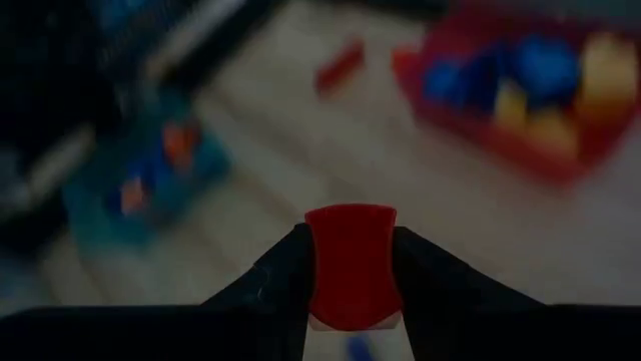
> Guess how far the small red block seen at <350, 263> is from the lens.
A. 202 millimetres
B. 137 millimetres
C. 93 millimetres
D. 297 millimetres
C
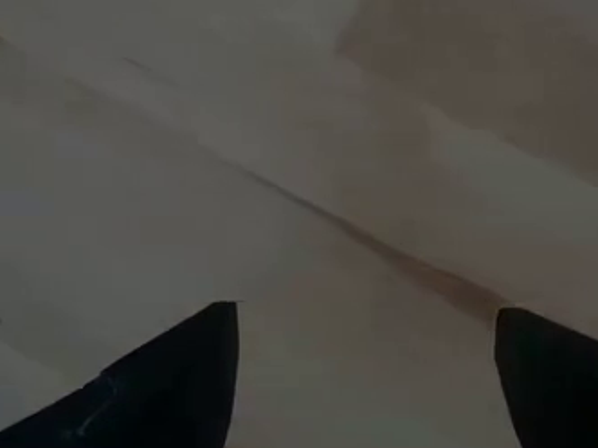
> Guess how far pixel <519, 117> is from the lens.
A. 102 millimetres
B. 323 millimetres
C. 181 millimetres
C
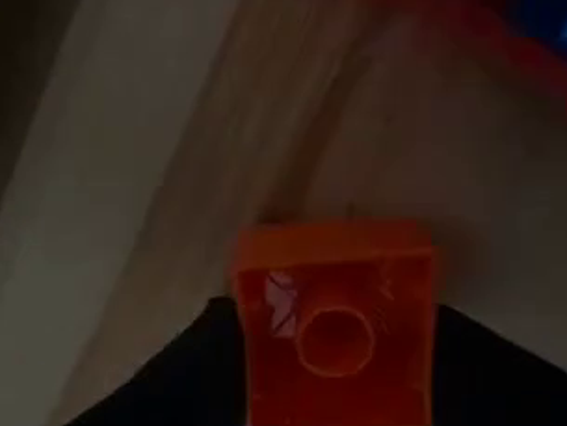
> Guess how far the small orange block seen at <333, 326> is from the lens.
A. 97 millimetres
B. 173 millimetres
A
